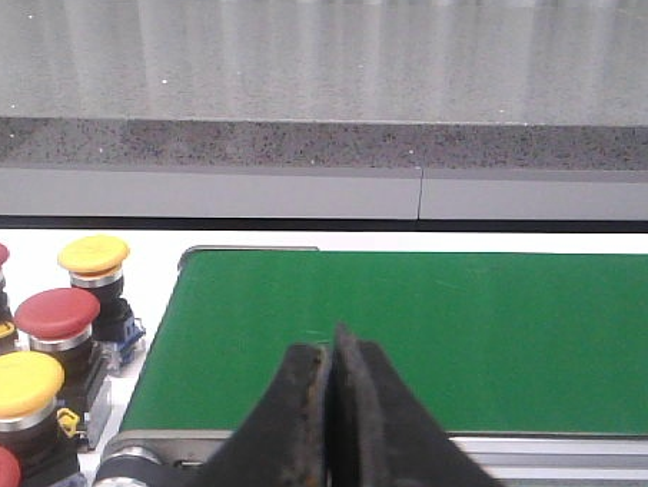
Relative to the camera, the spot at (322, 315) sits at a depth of 14 in.
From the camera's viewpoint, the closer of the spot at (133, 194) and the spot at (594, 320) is the spot at (594, 320).
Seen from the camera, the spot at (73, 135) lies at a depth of 22 in.
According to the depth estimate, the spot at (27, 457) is 12 in from the camera.
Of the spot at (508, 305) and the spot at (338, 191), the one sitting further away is the spot at (338, 191).
